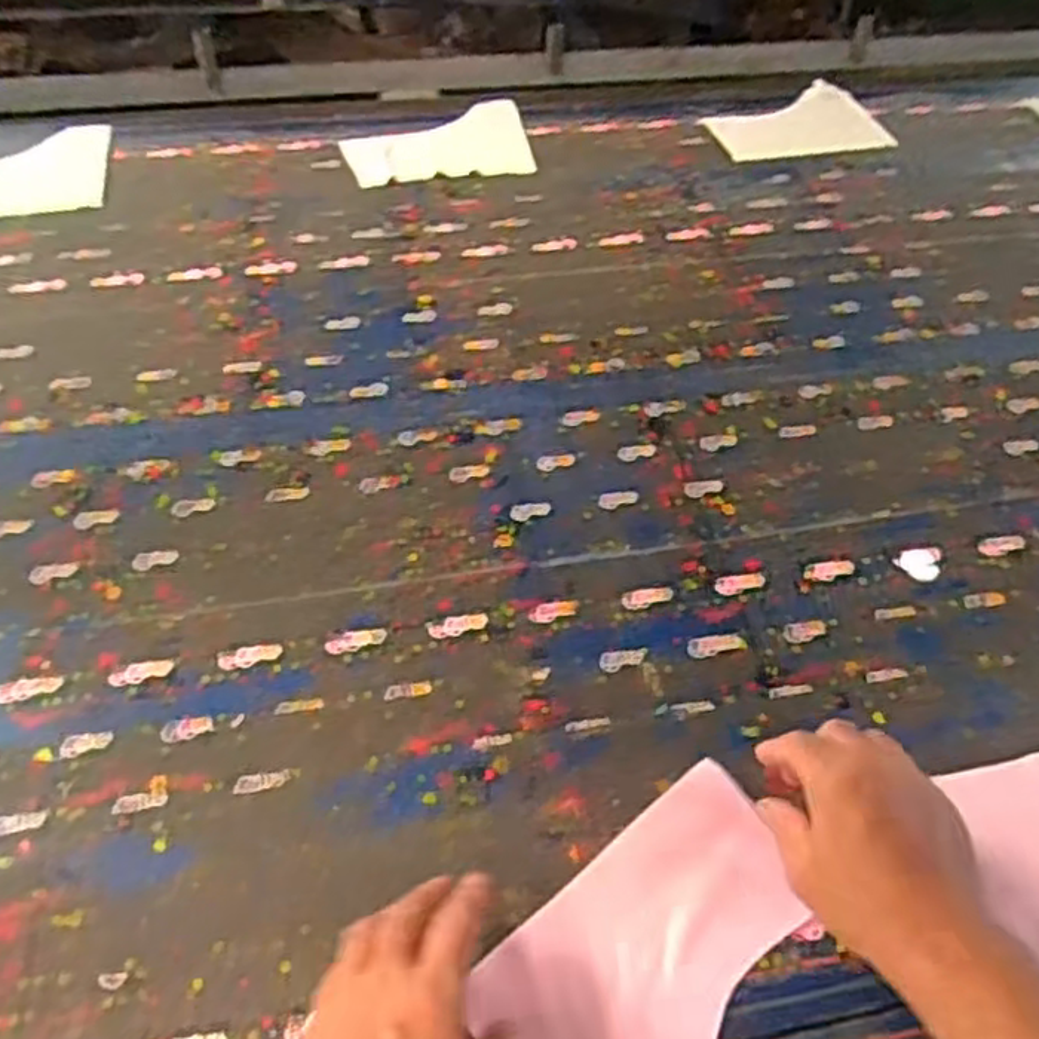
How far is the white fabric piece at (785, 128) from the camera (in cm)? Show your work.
Edge pixels: (699, 122), (897, 145)
Actual size ~ 26.3 cm
Apparent size = sqrt((897 - 699)**2 + (145 - 122)**2) = 199 px
Focal length ~ 920 px
Depth = focal length * actual size / apparent size = 920 * 26.3 / 199 = 121.6 cm
